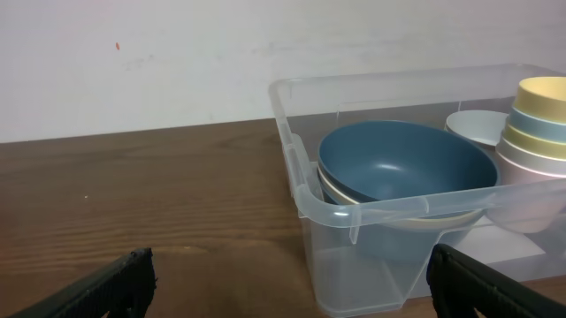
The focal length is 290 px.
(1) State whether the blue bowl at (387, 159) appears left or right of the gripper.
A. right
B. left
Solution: A.
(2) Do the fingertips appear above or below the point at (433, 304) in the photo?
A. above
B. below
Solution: A.
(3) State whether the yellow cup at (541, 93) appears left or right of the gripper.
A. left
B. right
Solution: B.
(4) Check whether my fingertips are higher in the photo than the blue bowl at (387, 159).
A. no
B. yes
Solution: A.
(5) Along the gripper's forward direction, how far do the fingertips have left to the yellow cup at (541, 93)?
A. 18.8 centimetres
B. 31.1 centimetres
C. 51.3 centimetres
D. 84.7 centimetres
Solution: A.
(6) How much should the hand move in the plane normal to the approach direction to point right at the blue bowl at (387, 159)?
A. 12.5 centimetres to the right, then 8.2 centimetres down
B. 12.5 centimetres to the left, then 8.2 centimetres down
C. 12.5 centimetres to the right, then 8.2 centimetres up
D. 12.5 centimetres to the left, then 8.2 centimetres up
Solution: A.
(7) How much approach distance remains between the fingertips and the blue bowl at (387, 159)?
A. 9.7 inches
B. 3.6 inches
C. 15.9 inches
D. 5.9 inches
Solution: A.
